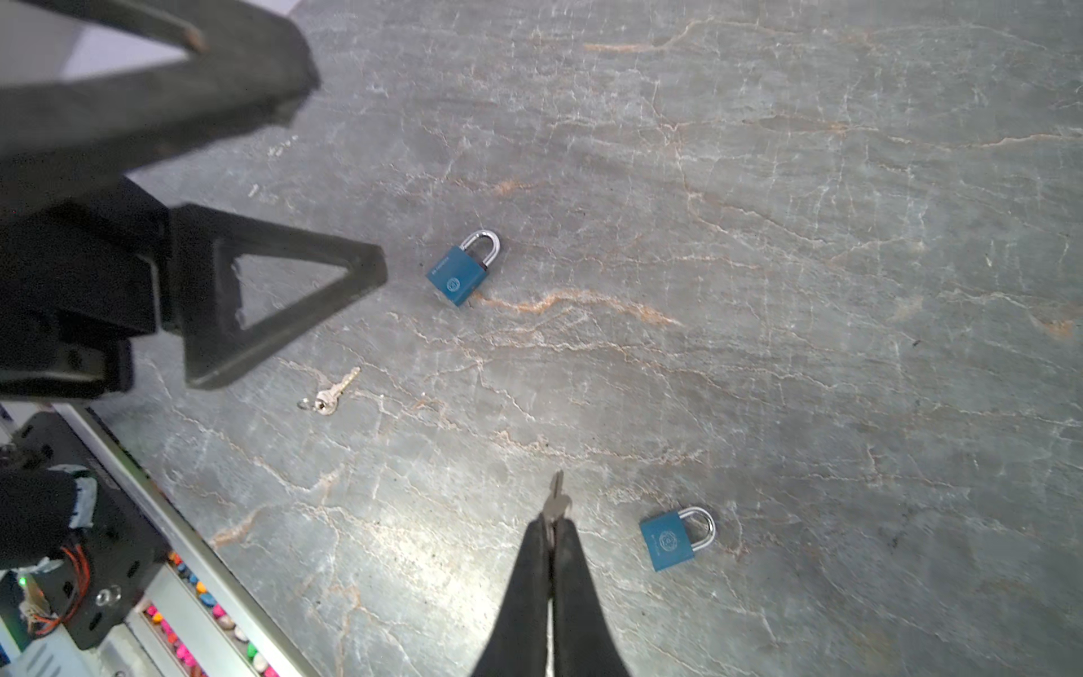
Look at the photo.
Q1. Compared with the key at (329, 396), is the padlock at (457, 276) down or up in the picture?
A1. Up

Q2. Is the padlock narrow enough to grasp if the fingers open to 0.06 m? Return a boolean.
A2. True

